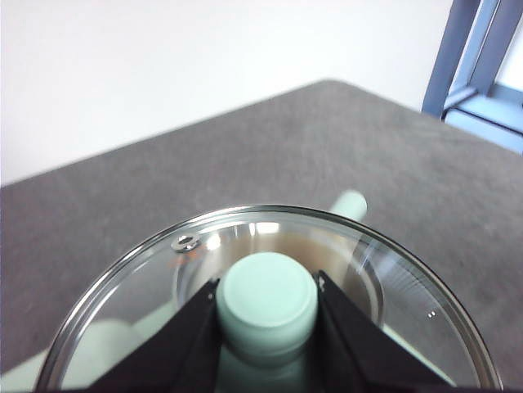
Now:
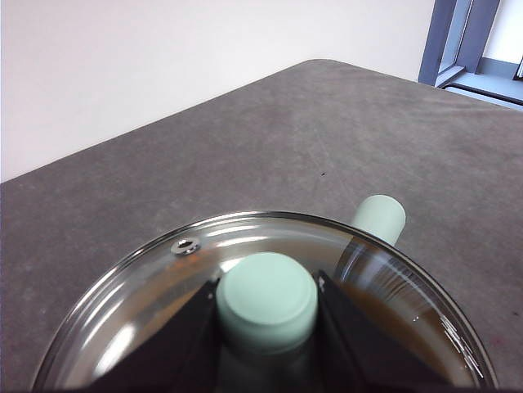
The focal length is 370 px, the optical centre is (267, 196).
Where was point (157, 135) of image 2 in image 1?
[195, 133]
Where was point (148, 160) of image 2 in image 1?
[188, 152]
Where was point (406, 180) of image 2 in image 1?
[386, 188]
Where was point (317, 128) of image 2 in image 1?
[323, 140]
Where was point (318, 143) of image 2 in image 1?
[322, 152]
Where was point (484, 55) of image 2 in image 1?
[495, 81]
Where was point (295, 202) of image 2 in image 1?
[299, 195]
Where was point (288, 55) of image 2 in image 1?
[306, 75]
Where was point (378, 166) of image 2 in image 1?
[366, 175]
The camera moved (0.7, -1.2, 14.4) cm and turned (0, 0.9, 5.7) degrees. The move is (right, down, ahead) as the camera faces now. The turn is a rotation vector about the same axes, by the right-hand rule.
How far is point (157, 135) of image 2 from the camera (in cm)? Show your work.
In image 1: (195, 133)
Lens distortion: small
With the camera's turn undone = (195, 133) rotated by (0, -0.9, -5.7) degrees = (183, 141)
Disparity in x = 183 - 157 = 26 px
Pixels from centre = 183 - 267 = -84 px
Depth = (focal length * move right - pixels from centre * move ahead) / disparity = (370 * 0.7 - (-84) * 14.4) / 26 = (259 - (-1209.6)) / 26 = 1468.6 / 26 = 56.5 cm
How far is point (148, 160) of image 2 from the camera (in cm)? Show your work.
In image 1: (188, 152)
Lens distortion: small
With the camera's turn undone = (188, 152) rotated by (0, -0.9, -5.7) degrees = (178, 160)
Disparity in x = 178 - 148 = 30 px
Pixels from centre = 178 - 267 = -89 px
Depth = (focal length * move right - pixels from centre * move ahead) / disparity = (370 * 0.7 - (-89) * 14.4) / 30 = (259 - (-1281.6)) / 30 = 1540.6 / 30 = 51.4 cm
